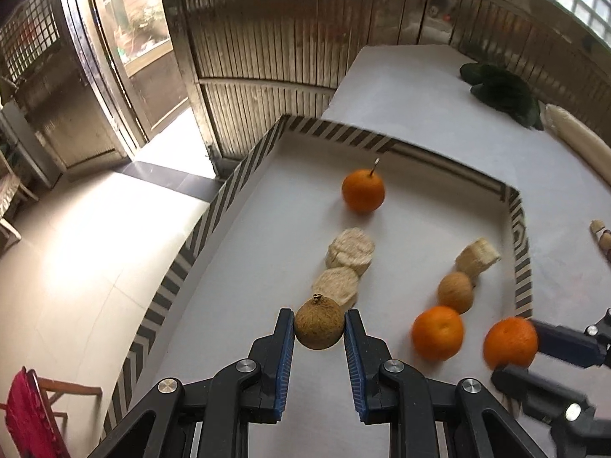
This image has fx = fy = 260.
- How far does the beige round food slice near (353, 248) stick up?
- 1.7 cm
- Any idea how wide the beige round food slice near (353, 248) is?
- 2.7 cm
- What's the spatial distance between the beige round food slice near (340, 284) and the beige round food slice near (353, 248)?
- 2.7 cm
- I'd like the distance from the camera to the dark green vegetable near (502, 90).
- 29.2 cm
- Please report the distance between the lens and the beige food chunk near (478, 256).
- 15.0 cm
